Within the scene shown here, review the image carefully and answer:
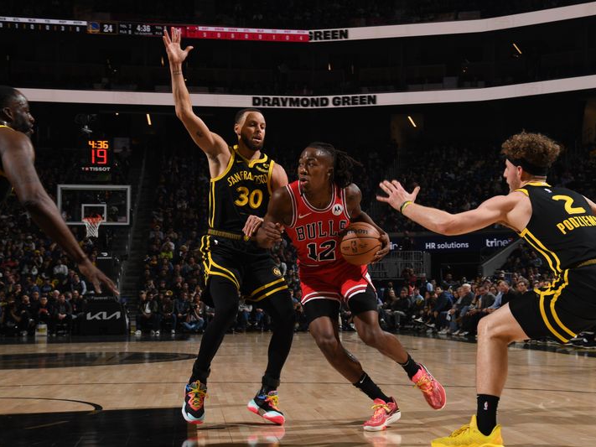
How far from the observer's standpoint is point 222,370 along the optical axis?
979 cm

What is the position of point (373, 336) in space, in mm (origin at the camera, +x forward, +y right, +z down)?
(5240, 543, 814)

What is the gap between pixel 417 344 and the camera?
15057 mm

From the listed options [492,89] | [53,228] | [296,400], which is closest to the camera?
[53,228]

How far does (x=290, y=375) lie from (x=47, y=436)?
4591 mm

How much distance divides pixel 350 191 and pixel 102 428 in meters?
2.44

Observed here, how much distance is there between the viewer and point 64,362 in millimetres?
11035

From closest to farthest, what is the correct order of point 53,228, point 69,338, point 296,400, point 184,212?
point 53,228 < point 296,400 < point 69,338 < point 184,212

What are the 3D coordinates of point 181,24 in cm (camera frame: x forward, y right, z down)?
(3253, -518, -884)

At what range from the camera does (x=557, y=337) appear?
4.09 meters

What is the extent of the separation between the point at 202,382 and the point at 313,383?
2995mm

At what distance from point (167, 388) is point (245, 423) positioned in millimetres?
2409

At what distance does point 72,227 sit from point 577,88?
2084 cm

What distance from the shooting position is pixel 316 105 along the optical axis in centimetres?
3265

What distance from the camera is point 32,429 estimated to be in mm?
4983

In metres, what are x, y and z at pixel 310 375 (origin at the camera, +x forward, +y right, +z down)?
(8.99, 0.16, 1.87)

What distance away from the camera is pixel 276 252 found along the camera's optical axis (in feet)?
77.3

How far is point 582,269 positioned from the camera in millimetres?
4071

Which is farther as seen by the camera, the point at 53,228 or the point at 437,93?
the point at 437,93

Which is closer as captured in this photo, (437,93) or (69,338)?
(69,338)

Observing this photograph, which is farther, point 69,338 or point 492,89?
point 492,89

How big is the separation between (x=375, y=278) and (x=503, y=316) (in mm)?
21740

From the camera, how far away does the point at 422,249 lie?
26712 millimetres
